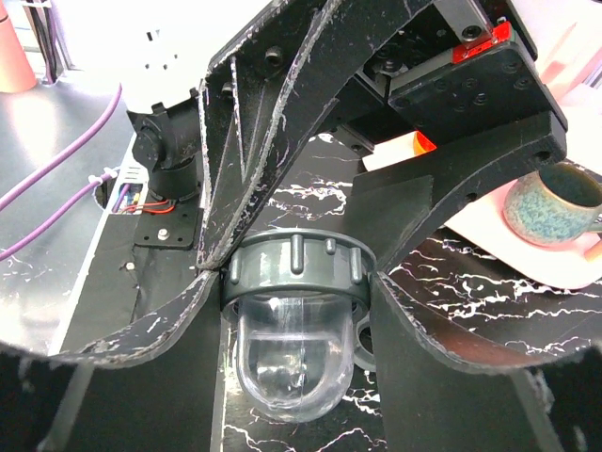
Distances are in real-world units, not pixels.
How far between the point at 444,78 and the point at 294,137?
0.063m

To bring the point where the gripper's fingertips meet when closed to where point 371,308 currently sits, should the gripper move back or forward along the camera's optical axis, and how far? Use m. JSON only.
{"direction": "back", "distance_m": 0.026}

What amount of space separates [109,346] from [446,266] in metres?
0.488

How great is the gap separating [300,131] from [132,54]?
0.313 meters

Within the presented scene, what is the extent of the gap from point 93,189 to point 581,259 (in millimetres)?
677

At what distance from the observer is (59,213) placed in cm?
44.8

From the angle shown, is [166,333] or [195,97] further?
[195,97]

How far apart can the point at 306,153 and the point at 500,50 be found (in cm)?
50.0

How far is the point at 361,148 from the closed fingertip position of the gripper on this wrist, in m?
0.084

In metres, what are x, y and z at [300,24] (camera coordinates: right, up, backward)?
(-0.001, 0.067, -0.119)

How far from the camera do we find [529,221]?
0.484m

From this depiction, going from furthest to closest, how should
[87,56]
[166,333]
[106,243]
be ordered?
[87,56] → [106,243] → [166,333]

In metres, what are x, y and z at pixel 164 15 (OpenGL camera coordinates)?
(-0.235, 0.359, -0.610)

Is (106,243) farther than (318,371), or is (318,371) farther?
(106,243)

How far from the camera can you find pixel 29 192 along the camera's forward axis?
18.58 inches

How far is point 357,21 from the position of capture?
0.100 m

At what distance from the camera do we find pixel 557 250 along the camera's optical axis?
0.511m

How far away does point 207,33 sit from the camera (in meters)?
0.637

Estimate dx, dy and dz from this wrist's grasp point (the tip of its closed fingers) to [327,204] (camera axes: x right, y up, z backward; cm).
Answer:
(3.6, 5.6, -39.3)

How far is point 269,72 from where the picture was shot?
0.138 meters

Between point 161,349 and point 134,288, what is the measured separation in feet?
1.227

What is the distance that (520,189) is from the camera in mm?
494

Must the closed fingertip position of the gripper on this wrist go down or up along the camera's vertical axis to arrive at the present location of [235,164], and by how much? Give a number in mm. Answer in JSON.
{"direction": "up", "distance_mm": 44}

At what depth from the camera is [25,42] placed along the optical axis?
63.1 centimetres

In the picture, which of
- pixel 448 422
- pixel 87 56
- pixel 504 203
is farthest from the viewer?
pixel 87 56

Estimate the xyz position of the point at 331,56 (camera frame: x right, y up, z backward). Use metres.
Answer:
(0.008, 0.050, -0.106)

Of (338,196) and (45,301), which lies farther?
(338,196)
